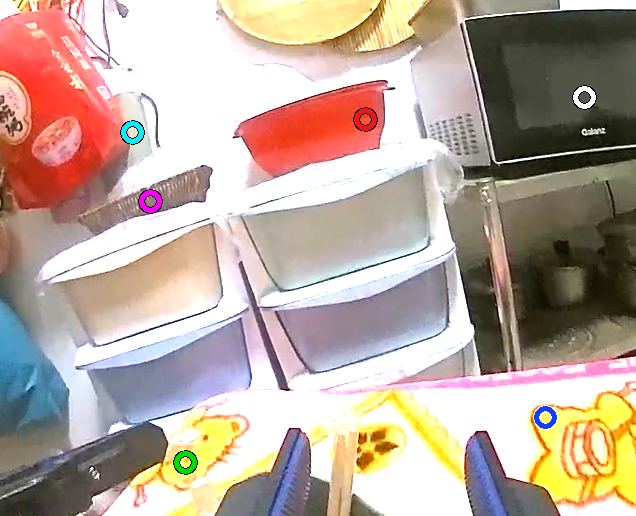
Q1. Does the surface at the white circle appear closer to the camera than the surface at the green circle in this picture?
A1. no

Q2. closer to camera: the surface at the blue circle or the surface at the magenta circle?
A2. Going with the surface at the blue circle.

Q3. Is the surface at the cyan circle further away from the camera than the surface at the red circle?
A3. yes

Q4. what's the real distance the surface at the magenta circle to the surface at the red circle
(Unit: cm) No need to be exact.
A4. Around 39cm.

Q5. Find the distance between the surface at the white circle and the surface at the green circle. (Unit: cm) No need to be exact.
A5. Around 84cm.

